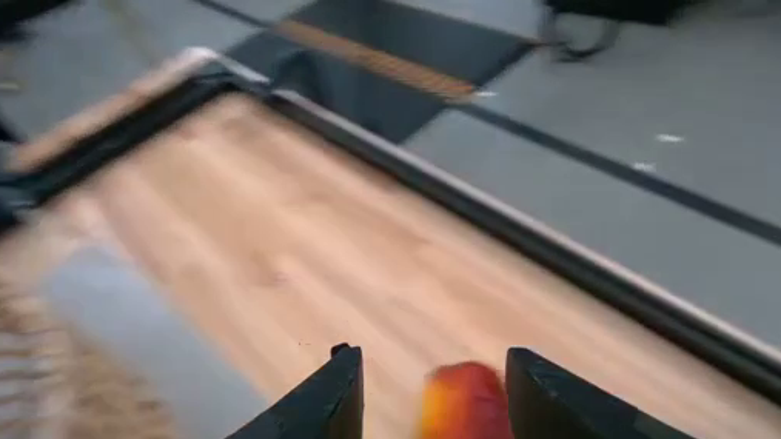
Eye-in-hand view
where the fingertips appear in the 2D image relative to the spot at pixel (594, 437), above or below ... Above.
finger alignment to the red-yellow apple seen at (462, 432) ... Right 1 in / down 5 in.
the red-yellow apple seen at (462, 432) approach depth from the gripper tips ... 6 in.
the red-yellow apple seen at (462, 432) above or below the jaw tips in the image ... Below.
